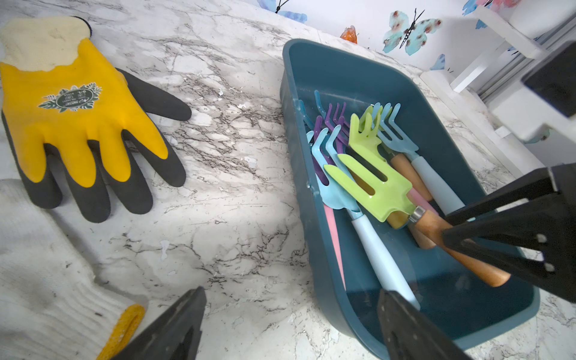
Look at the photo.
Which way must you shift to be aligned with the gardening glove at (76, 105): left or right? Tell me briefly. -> Looks like left.
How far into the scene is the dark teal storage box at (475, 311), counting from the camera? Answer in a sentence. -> The dark teal storage box sits about 197 mm away.
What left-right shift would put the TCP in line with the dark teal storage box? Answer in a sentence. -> My estimate is 180 mm right.
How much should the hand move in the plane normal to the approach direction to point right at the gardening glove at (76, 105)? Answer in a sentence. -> To center the gardening glove at (76, 105) on the tool axis, the gripper moves 195 mm left and 65 mm up.
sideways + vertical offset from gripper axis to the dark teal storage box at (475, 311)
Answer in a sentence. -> The sideways and vertical offset from the gripper's axis to the dark teal storage box at (475, 311) is 180 mm right and 106 mm down.
